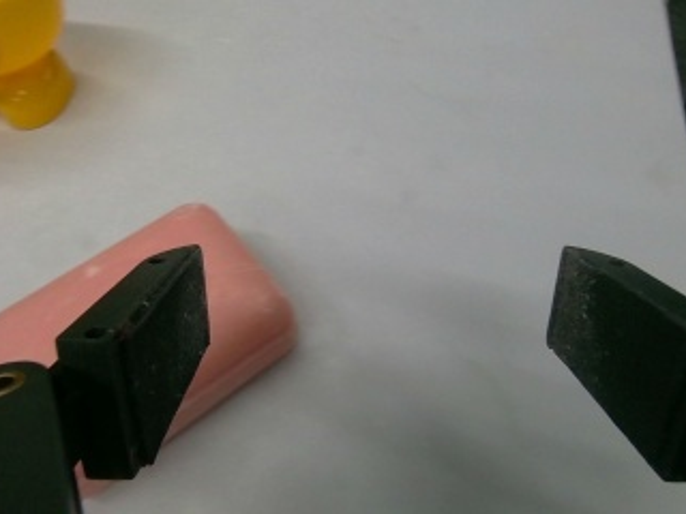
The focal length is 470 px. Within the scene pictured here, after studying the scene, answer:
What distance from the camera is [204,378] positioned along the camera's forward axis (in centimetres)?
12.2

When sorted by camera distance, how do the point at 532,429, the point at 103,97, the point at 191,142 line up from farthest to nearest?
1. the point at 103,97
2. the point at 191,142
3. the point at 532,429

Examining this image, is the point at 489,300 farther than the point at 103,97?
No

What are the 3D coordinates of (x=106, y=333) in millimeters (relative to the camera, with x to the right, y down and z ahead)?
(-35, 11, 67)

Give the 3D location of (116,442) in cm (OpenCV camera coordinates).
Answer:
(-3.3, 2.7, 6.8)

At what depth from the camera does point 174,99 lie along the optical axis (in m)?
0.216

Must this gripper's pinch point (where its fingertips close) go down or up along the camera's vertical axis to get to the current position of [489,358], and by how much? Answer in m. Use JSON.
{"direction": "down", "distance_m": 0.022}

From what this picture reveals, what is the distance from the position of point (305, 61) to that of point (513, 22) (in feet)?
0.353

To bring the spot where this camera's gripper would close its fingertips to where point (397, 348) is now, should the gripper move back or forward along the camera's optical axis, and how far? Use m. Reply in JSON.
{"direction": "forward", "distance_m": 0.031}

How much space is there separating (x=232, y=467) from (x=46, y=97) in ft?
0.612

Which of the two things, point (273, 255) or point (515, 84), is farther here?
point (515, 84)

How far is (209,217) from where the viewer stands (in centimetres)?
14.0

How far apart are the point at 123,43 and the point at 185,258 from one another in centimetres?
21.1

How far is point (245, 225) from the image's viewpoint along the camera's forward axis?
172 millimetres

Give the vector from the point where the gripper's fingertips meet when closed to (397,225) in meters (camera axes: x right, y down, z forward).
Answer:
(0.012, -0.020, 0.056)

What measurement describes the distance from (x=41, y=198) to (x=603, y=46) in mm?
260

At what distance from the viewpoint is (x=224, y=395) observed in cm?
12.9

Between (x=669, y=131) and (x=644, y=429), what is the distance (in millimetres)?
159

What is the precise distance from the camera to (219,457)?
0.128 metres

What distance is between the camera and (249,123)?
0.203 metres

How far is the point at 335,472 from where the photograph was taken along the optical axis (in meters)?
0.125

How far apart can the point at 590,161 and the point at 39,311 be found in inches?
7.65

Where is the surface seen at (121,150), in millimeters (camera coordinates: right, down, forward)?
(-96, -46, 199)

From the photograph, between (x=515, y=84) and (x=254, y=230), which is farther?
(x=515, y=84)

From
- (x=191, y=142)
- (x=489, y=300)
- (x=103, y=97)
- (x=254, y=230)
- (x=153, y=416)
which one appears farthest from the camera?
(x=103, y=97)

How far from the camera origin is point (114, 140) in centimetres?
20.3

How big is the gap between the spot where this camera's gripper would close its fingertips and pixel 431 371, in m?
0.041
